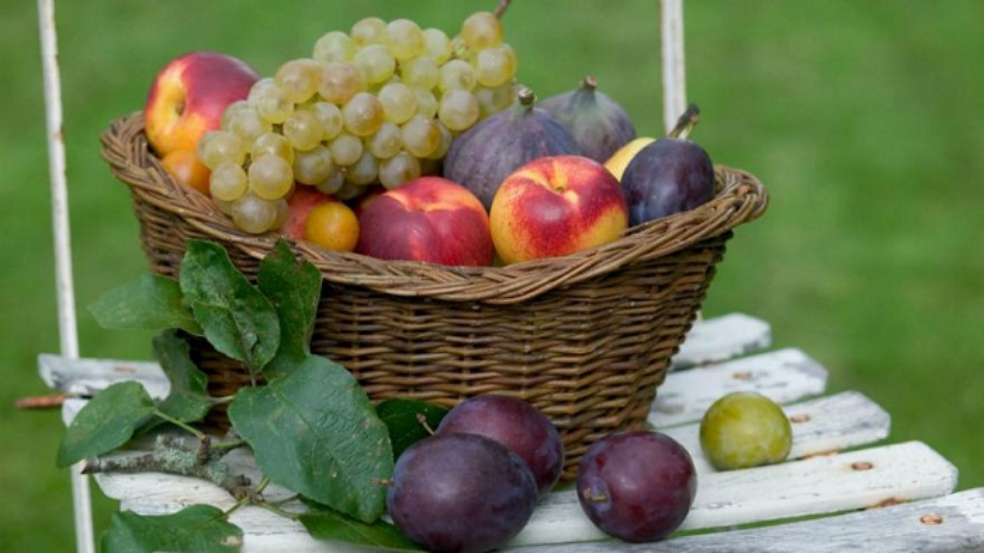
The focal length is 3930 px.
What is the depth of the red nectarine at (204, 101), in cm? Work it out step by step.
Endpoints: (240, 60), (155, 151)
Real size ≈ 5.6 cm
Size in the image = √((240 − 155)² + (151 − 60)²) = 125 px
Depth = focal length × real size / size in the image = 3930 × 5.6 / 125 = 176.1 cm
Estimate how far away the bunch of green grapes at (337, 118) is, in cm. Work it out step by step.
Endpoints: (199, 160), (513, 50)
Real size ≈ 14.5 cm
Size in the image = √((513 − 199)² + (160 − 50)²) = 333 px
Depth = focal length × real size / size in the image = 3930 × 14.5 / 333 = 171.1 cm
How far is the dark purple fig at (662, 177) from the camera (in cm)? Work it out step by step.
Endpoints: (623, 189), (712, 164)
Real size ≈ 4.0 cm
Size in the image = √((712 − 623)² + (189 − 164)²) = 92 px
Depth = focal length × real size / size in the image = 3930 × 4.0 / 92 = 170.9 cm
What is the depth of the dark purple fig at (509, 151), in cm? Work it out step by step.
Endpoints: (462, 186), (553, 117)
Real size ≈ 5.0 cm
Size in the image = √((553 − 462)² + (186 − 117)²) = 114 px
Depth = focal length × real size / size in the image = 3930 × 5.0 / 114 = 172.4 cm
